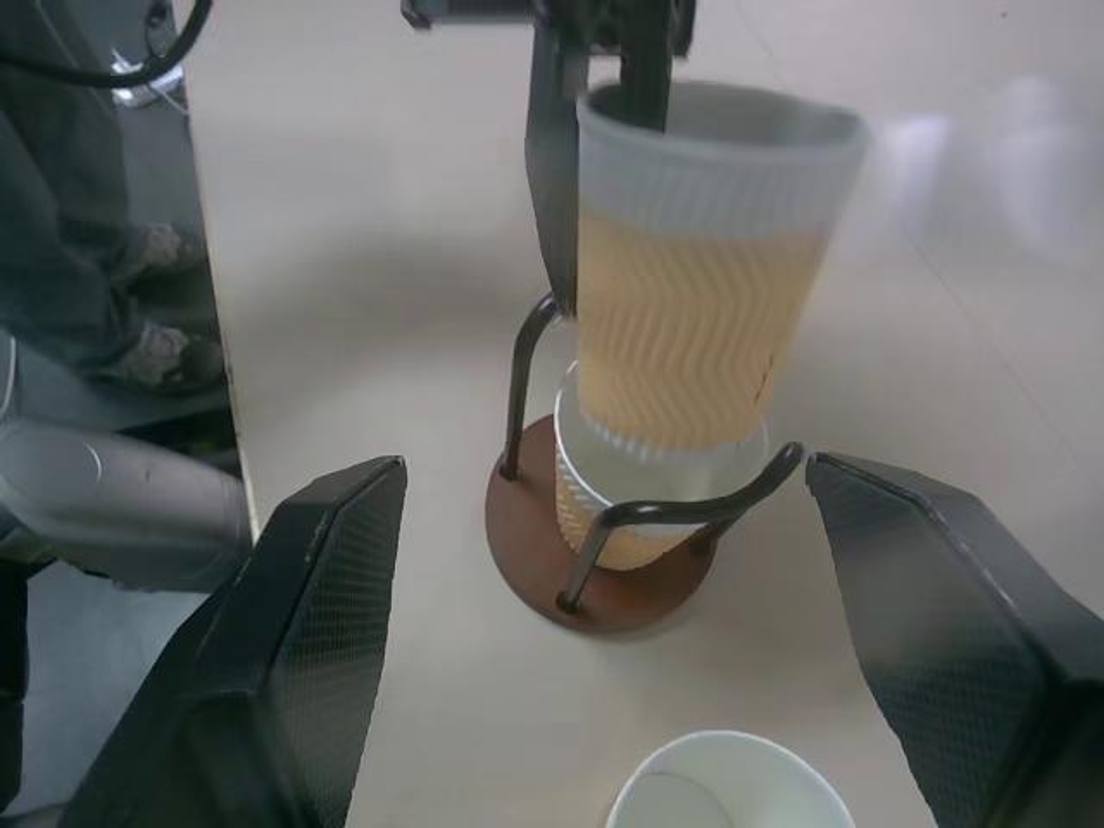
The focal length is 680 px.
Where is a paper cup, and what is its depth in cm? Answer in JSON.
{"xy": [708, 216], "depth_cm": 14.0}
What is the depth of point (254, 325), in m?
0.345
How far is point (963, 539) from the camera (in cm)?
7.0
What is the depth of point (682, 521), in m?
0.198
